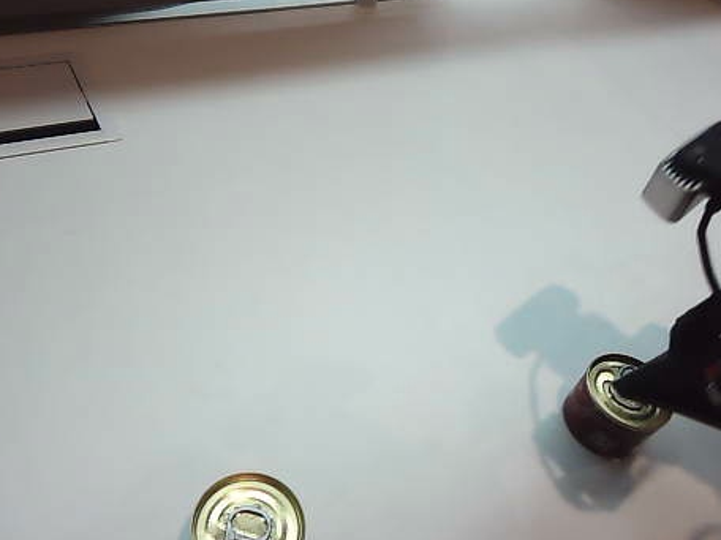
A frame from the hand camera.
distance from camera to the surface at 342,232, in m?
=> 0.54 metres.
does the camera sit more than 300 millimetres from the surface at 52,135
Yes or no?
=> Yes.
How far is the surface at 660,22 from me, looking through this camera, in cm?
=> 88 centimetres.
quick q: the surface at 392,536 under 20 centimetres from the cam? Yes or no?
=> No.
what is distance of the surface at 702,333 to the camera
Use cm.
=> 35 centimetres.
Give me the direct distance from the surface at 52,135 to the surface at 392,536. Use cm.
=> 38 centimetres.
